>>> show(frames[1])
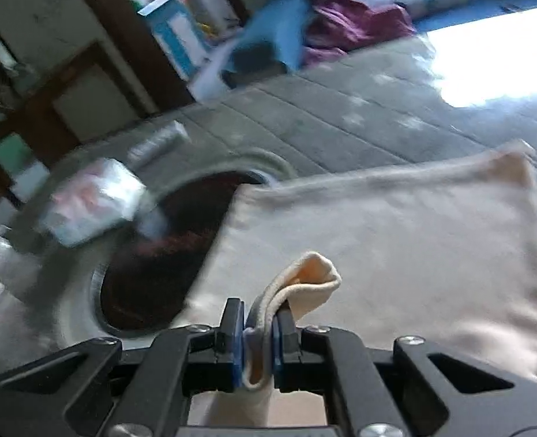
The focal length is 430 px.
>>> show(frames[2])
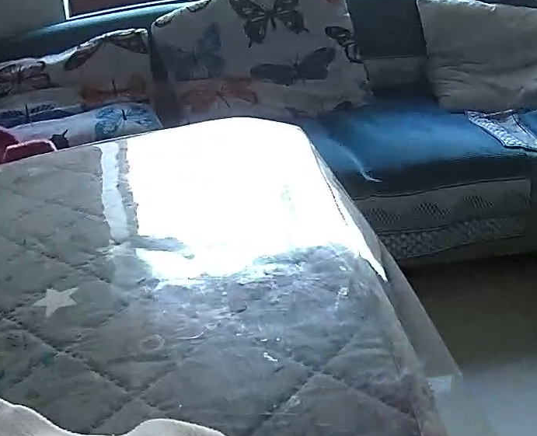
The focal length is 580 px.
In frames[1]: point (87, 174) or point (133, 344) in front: point (133, 344)
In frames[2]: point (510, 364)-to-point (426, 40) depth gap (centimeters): 69.4
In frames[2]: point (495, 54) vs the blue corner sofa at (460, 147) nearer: blue corner sofa at (460, 147)
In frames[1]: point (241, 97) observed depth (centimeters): 67.8
